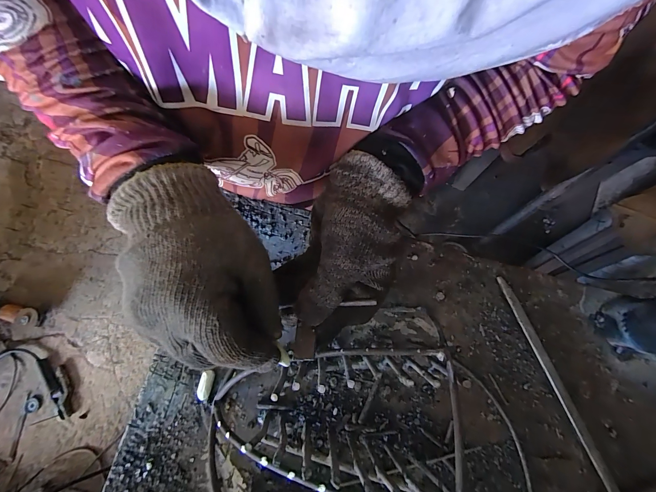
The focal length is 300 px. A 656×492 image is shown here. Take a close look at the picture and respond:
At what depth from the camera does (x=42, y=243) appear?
1237 mm

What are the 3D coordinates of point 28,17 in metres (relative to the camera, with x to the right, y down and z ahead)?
(-0.192, -0.146, 0.194)

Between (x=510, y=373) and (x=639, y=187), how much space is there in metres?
1.013

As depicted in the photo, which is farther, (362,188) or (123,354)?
(123,354)

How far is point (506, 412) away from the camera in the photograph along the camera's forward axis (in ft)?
0.926

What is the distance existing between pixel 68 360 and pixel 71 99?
4.276 ft

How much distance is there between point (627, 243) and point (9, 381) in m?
1.970

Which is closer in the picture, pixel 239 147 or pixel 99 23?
pixel 99 23

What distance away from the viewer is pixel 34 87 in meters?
0.201

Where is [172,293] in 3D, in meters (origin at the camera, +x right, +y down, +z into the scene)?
(-0.084, 0.026, 0.162)

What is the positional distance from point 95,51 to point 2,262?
5.070 ft

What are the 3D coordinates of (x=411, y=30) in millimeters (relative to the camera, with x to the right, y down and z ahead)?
(41, -106, 149)

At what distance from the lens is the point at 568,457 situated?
27.6 centimetres

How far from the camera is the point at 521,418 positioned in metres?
0.283

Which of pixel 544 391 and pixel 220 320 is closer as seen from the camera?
pixel 220 320

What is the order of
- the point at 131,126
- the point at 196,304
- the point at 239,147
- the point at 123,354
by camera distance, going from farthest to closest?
the point at 123,354 → the point at 239,147 → the point at 131,126 → the point at 196,304

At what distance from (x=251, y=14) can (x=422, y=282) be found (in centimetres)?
25.7

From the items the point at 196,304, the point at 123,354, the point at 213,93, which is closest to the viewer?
the point at 196,304

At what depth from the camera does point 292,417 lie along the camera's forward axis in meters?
0.282

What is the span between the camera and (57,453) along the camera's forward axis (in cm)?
102.6

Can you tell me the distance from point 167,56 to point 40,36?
8.5 centimetres

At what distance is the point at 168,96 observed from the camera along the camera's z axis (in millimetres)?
220

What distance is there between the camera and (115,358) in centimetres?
111.4
